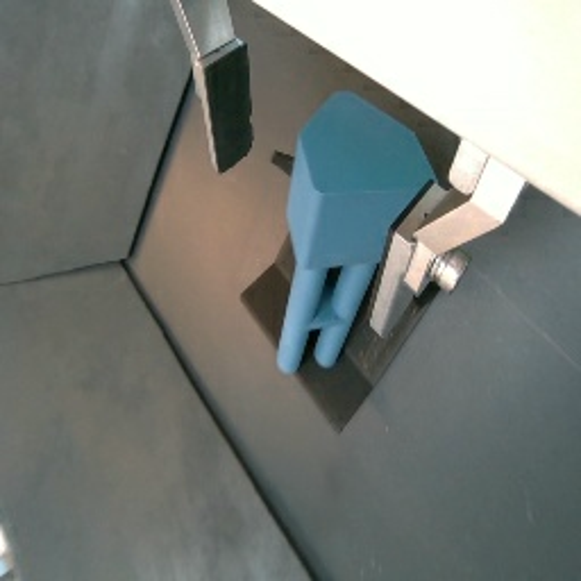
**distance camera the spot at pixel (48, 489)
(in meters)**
About 0.354 meters.

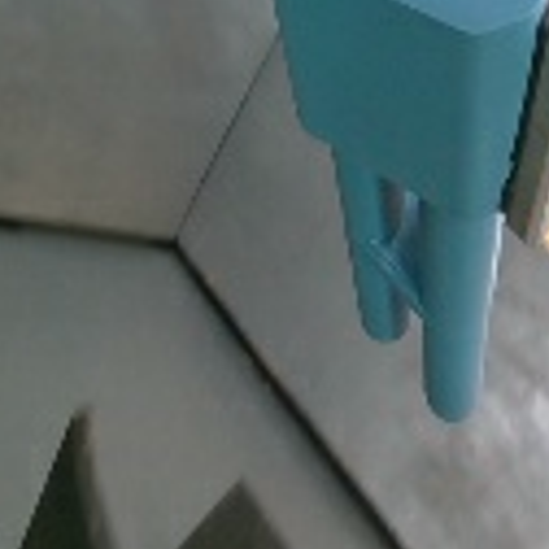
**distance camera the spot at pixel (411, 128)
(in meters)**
About 0.121 meters.

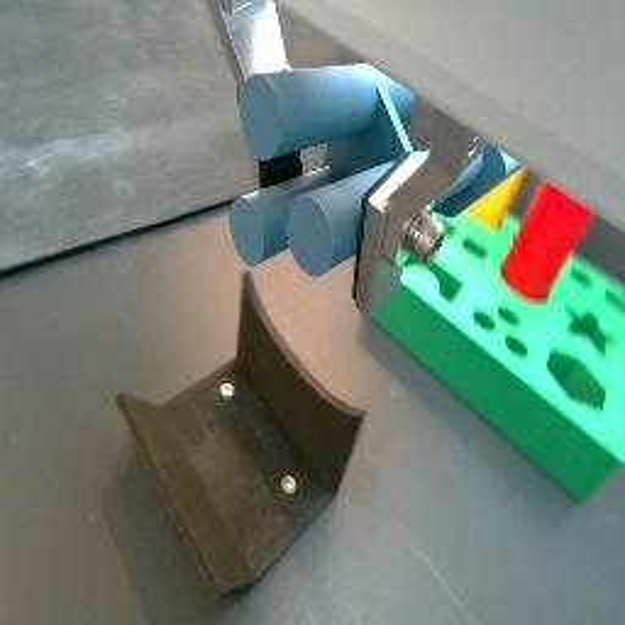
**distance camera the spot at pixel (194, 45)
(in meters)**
About 0.460 meters.

